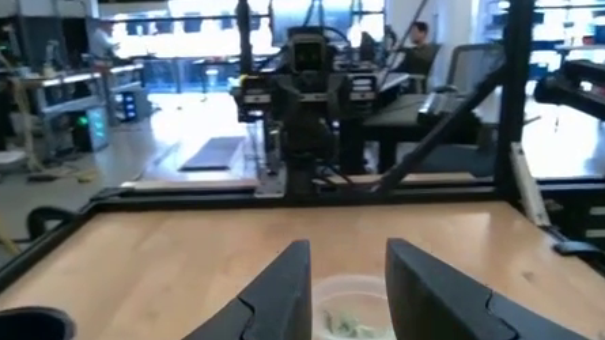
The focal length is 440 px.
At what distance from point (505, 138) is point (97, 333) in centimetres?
68.8

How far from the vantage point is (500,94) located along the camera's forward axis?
2.485 ft

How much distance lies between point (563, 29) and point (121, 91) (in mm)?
4571

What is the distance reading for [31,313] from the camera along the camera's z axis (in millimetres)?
334

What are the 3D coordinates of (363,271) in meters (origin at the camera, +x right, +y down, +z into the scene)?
(0.078, 0.129, 0.559)

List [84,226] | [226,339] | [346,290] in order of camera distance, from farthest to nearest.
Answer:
[84,226], [346,290], [226,339]

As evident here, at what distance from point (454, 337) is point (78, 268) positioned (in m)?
0.626

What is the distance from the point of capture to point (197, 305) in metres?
0.496

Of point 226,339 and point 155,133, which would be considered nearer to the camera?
point 226,339

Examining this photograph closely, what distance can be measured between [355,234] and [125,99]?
474.5cm

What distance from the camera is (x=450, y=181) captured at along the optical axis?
2.728 feet

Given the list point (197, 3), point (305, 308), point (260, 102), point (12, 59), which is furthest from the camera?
point (197, 3)

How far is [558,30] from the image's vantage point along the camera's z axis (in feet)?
13.840

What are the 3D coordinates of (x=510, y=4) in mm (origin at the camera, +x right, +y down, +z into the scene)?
(338, -268, 713)

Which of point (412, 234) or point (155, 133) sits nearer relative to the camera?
point (412, 234)

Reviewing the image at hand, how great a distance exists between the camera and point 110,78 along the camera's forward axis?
4798 millimetres

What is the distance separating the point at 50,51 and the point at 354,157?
4.403 metres

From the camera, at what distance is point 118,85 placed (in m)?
4.879

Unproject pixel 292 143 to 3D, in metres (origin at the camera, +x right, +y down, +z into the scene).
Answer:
(-0.016, -0.045, 0.763)

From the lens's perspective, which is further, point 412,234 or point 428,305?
point 412,234

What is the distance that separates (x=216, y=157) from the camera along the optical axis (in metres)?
3.973

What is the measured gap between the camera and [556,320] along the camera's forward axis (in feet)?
1.449

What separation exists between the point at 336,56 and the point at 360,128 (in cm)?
60.3
